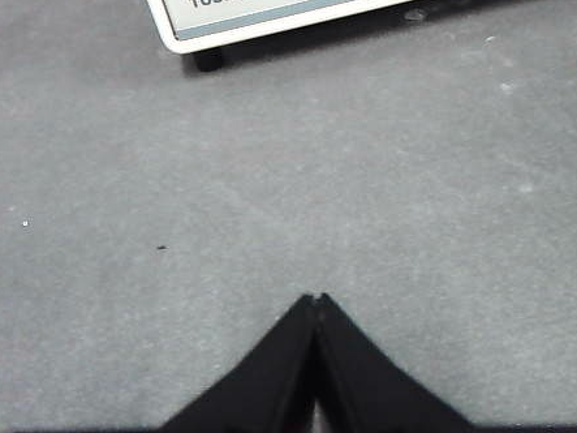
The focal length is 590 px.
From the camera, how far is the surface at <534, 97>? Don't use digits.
thirty-one centimetres
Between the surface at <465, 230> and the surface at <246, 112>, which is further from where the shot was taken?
the surface at <246, 112>
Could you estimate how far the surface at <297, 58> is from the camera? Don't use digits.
thirty-eight centimetres
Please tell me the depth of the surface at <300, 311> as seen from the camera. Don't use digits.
twelve centimetres
